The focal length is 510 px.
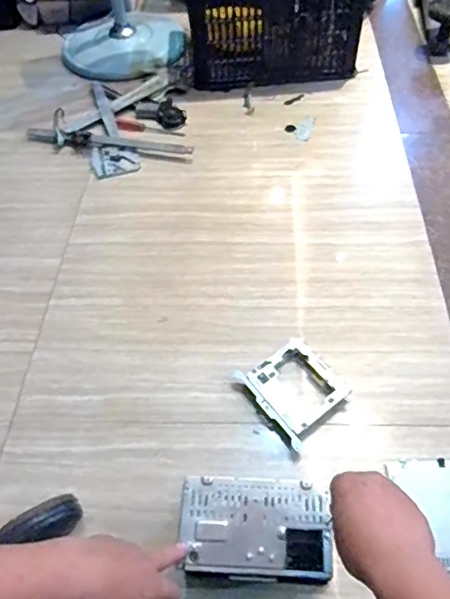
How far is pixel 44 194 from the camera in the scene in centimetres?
125.3

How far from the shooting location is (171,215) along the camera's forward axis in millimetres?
1193

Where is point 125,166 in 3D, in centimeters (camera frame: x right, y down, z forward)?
(-26.0, -34.8, 131.5)

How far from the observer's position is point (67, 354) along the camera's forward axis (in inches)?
38.65

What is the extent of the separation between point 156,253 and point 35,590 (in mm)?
787

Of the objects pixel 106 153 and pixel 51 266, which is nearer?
pixel 51 266

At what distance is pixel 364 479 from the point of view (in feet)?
1.465

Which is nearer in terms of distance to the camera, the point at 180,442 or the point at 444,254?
the point at 180,442

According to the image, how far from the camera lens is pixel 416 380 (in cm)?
90.0

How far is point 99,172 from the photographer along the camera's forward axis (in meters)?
1.302

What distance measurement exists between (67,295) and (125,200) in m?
0.300

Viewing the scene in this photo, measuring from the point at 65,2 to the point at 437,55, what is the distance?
4.406ft

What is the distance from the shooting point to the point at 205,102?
1466 mm

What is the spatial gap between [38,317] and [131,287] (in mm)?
192

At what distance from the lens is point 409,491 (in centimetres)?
78.6

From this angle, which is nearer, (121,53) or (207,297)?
(207,297)

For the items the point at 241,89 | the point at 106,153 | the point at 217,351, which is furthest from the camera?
the point at 241,89

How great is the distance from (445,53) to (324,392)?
1.267 meters

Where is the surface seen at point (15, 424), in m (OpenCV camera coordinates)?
(-0.364, 0.217, 0.900)

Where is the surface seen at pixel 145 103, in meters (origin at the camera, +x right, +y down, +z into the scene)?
(-0.232, -0.574, 1.465)

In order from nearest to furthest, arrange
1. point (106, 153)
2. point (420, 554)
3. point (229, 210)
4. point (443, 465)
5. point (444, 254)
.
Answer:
point (420, 554) → point (443, 465) → point (444, 254) → point (229, 210) → point (106, 153)

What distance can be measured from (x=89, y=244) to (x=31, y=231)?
0.148 m

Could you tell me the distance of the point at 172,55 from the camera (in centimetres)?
163.7
